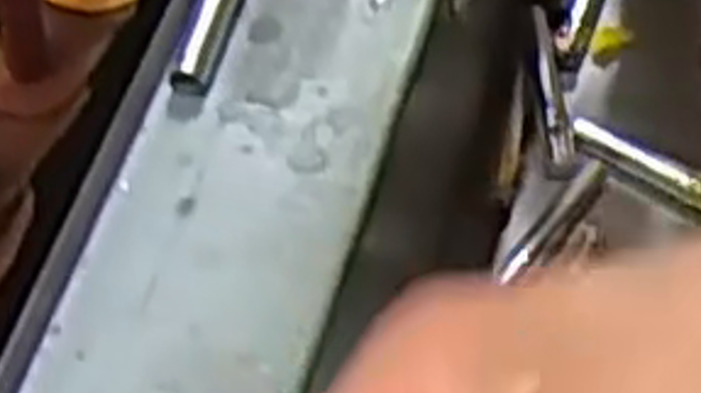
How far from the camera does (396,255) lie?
727 mm

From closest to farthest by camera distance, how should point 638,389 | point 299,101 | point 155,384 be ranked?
point 638,389 → point 155,384 → point 299,101

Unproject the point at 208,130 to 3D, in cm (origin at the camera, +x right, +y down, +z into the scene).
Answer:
(-5.1, -2.4, 58.6)

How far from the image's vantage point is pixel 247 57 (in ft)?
1.979

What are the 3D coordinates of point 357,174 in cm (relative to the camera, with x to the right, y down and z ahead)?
(0.3, -0.8, 57.4)

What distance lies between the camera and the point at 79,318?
1.783 feet

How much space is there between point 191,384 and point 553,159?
296mm

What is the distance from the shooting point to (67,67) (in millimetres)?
573

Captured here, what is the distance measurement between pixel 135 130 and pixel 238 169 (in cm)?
4.1

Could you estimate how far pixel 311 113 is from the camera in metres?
0.585

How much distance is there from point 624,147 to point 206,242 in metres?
0.283

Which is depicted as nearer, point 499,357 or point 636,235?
point 499,357

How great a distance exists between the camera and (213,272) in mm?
551

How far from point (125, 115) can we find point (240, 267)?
0.249 ft

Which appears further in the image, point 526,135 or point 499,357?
point 526,135

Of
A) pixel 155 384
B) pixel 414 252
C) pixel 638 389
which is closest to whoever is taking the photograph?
pixel 638 389

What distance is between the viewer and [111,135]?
1.899 feet

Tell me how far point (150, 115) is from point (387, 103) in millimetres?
87

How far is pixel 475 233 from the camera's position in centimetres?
74.3

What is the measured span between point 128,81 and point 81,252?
6.8cm

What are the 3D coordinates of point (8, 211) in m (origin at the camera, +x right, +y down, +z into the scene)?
(-0.113, 0.005, 0.533)

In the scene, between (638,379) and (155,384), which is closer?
(638,379)

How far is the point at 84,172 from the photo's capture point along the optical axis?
57.1 cm
